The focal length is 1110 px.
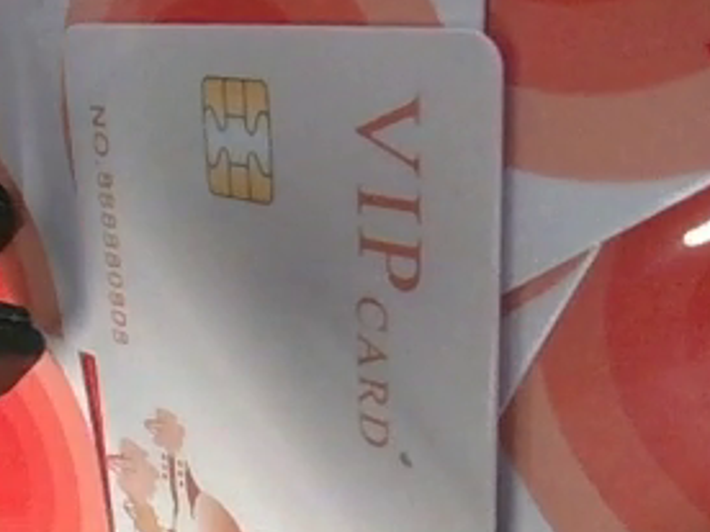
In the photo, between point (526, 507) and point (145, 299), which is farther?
point (145, 299)

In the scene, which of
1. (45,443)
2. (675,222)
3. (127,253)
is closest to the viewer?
(675,222)

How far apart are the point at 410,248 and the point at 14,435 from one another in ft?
0.261

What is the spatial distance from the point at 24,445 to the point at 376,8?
0.283 ft

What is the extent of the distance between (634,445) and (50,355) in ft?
0.257

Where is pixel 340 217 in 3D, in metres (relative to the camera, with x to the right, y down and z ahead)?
(-0.002, -0.004, 0.098)

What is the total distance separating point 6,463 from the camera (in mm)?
153

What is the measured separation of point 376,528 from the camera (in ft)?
0.344

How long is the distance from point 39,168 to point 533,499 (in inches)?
2.73

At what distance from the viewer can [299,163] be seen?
0.100 metres

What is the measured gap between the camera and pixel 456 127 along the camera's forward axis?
8.9cm

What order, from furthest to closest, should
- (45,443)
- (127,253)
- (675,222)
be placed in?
(45,443) → (127,253) → (675,222)

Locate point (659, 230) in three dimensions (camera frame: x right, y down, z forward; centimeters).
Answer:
(2.0, -0.2, 8.1)

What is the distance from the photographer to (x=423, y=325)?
95mm

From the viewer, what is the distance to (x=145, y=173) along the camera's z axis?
0.376 ft

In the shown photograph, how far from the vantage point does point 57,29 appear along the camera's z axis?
119 millimetres

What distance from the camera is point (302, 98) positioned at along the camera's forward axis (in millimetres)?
98

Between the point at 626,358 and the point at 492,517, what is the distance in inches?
0.77

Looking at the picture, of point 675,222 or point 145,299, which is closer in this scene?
point 675,222

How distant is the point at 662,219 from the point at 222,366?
49 millimetres

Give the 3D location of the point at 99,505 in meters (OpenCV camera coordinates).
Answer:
(-0.033, 0.031, 0.137)

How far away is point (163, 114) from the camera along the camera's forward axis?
11.0cm

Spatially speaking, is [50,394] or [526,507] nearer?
[526,507]
